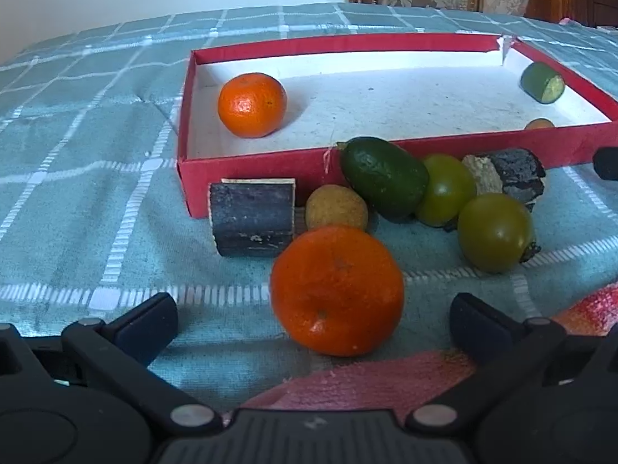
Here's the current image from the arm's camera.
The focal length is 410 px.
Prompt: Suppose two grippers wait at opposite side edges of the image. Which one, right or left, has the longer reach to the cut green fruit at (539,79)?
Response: Left

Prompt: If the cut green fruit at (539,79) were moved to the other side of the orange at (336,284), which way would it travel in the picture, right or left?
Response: Left

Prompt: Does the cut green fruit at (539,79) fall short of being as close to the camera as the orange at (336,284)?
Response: Yes

